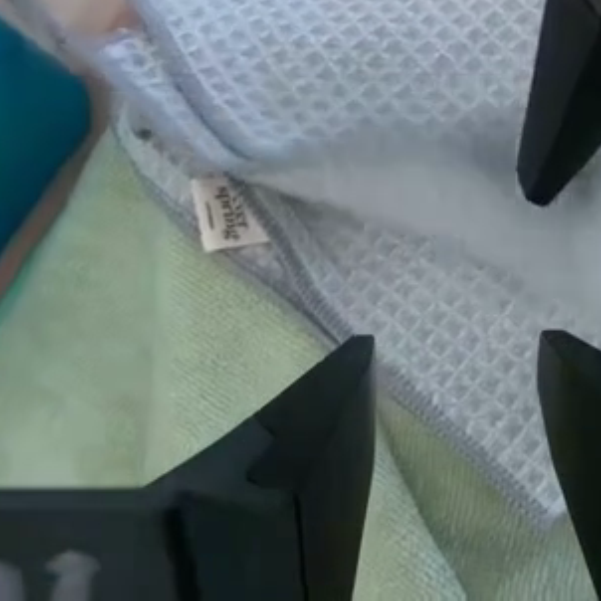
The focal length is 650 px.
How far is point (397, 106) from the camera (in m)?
0.215
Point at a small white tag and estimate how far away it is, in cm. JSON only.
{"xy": [231, 229], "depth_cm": 21.4}
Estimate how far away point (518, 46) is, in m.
0.218
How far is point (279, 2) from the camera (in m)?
0.231
